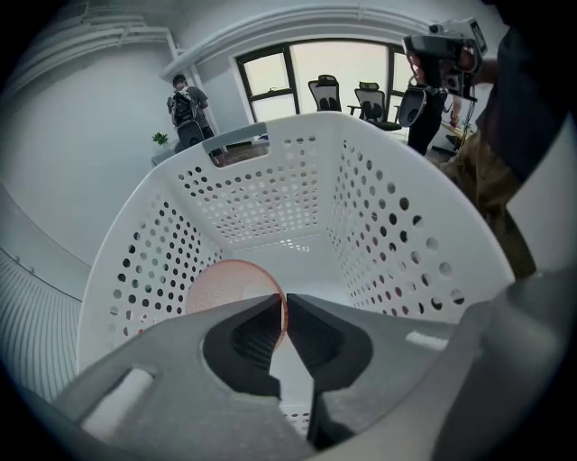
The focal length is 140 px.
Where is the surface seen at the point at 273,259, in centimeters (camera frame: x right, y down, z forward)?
(-2.4, 6.4, 29.2)

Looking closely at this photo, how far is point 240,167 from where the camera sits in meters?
0.174

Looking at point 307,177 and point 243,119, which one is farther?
point 243,119

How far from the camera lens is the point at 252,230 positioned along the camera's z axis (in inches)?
10.94

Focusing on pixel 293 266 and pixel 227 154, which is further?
pixel 227 154

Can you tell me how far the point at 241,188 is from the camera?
20.2 centimetres

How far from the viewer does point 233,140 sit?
0.145 m

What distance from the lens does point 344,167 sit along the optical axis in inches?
6.01

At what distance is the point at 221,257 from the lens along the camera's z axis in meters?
0.286

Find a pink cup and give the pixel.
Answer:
(229, 286)

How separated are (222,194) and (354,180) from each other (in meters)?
0.189

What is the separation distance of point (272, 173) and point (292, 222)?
0.114 m

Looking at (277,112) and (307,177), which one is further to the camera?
(277,112)

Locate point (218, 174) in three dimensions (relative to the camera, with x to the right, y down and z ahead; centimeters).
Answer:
(-9.4, -8.1, 17.7)

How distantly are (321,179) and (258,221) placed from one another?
0.447 ft

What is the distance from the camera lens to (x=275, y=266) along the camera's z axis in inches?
11.11

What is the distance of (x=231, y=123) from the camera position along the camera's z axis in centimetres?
233.5

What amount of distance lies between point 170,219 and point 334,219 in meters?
0.263
